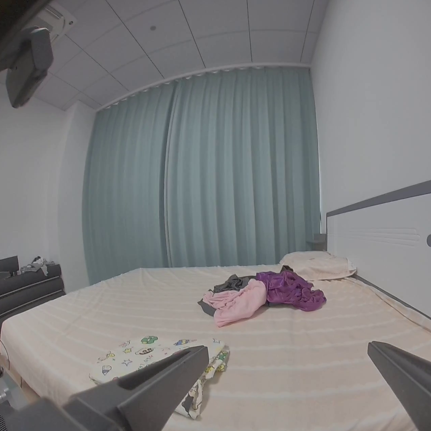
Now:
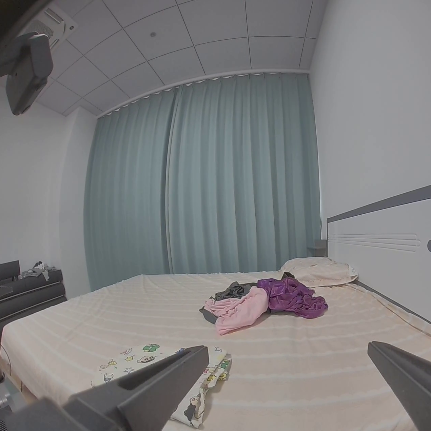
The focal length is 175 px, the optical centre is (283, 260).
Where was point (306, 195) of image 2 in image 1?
[306, 190]
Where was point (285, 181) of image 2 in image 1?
[285, 175]
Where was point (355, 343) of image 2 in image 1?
[353, 336]
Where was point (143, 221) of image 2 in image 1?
[142, 215]
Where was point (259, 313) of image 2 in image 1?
[258, 305]
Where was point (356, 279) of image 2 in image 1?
[355, 273]
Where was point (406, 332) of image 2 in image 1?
[404, 326]
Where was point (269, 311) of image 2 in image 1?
[267, 304]
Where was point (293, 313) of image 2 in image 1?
[291, 306]
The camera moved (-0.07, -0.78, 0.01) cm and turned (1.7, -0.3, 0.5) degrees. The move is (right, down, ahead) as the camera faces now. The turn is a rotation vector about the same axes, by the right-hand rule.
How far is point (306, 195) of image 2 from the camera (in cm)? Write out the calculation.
In image 1: (306, 190)
Lens distortion: small
Without the rotation = (306, 190) rotated by (-1.7, 0.3, -0.5) degrees = (306, 196)
Shift in y = 196 - 195 = 1 px, too small to triangulate
Estimated depth ≈ 187.0 cm
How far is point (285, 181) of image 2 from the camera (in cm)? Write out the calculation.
In image 1: (285, 175)
Lens distortion: too large to triangulate
Estimated depth ≈ 181.5 cm
